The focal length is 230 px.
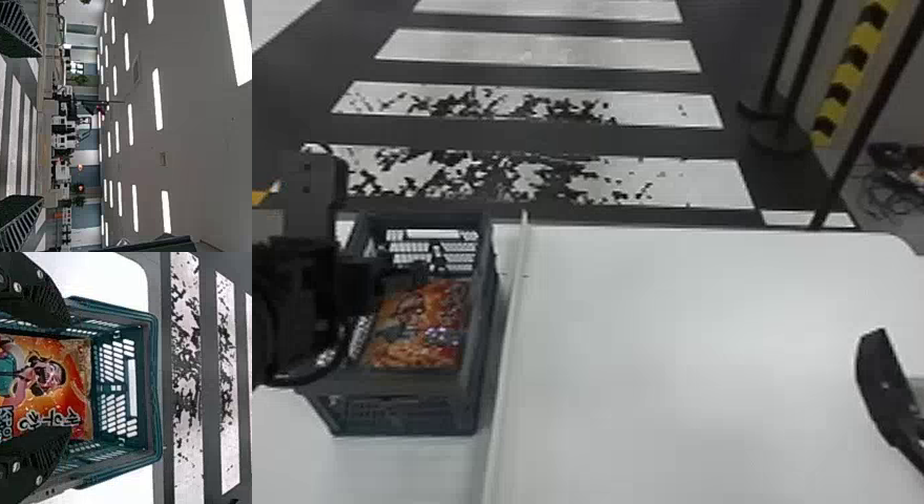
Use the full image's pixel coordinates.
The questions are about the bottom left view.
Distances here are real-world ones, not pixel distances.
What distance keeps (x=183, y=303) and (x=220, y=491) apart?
5.903 feet

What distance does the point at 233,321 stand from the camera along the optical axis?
2.45 meters

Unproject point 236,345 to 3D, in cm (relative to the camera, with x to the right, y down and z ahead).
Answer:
(126.4, -37.9, 247.5)

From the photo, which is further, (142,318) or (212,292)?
(212,292)

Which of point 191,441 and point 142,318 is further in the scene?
point 191,441

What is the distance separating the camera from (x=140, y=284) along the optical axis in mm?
514

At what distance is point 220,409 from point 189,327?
34.83 inches

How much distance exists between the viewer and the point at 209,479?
2.01m

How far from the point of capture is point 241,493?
2.42 m

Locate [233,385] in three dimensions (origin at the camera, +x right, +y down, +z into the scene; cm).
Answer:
(118.0, 8.7, 238.5)

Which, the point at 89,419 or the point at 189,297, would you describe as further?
the point at 189,297

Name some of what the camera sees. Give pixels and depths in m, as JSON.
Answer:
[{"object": "snack bag", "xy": [26, 391], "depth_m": 0.313}]

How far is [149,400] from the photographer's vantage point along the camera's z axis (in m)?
0.32

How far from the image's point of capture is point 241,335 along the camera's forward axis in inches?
101.63

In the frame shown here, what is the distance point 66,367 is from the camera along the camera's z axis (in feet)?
1.17

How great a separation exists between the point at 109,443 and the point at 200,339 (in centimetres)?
181.4

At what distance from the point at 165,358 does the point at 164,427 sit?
51.3cm

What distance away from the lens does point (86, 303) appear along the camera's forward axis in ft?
0.85
